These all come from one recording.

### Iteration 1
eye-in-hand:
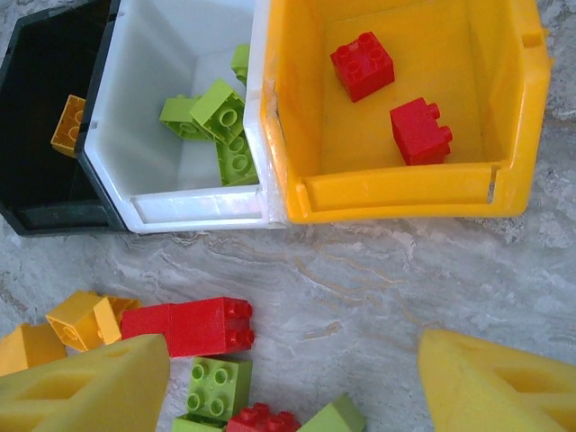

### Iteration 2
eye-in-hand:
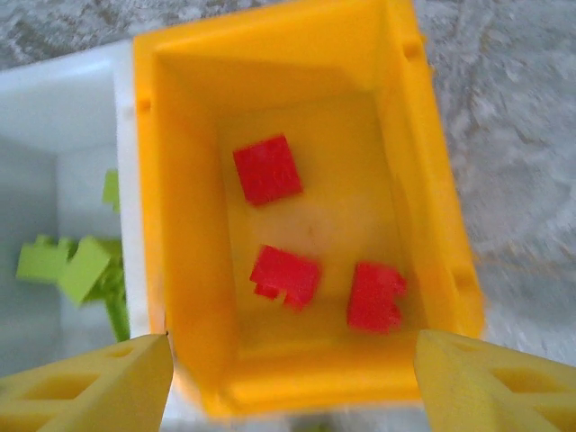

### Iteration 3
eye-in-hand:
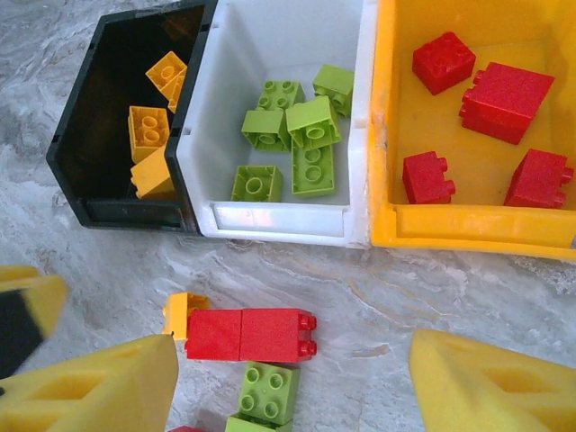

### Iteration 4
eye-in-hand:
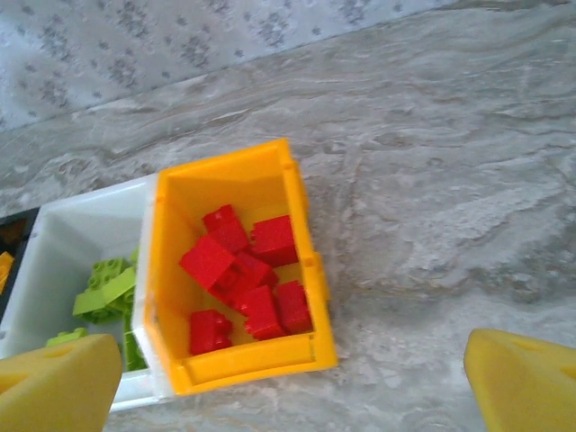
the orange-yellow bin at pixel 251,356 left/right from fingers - 1.1 in left
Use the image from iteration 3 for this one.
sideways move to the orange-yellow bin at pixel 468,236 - 3.9 in right
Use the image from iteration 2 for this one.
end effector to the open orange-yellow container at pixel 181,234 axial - 2.6 in
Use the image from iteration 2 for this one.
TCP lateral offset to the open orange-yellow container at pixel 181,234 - 1.9 in left
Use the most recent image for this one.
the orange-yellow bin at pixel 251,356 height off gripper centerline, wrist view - 4.7 in down
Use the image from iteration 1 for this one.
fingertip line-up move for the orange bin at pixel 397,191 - 2.1 in right, 0.3 in up
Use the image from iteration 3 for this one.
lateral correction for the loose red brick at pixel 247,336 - left
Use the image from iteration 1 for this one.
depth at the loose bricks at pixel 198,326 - 8.2 in
